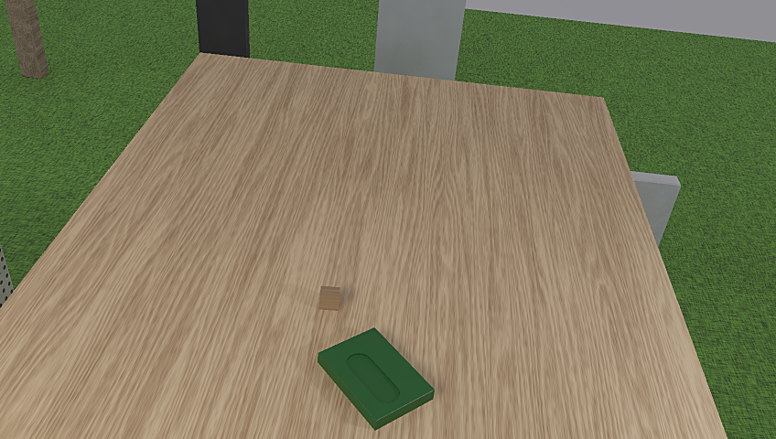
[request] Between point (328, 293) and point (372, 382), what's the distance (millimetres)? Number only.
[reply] 201
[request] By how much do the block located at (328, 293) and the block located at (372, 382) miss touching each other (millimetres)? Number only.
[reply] 84
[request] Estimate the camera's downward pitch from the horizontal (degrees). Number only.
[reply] 35
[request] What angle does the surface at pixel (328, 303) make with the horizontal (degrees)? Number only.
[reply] 90
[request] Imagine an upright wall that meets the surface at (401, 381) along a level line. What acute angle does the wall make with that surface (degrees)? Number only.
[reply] 89
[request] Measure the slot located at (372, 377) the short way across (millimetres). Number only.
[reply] 41
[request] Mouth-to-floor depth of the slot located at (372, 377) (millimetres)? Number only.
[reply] 3
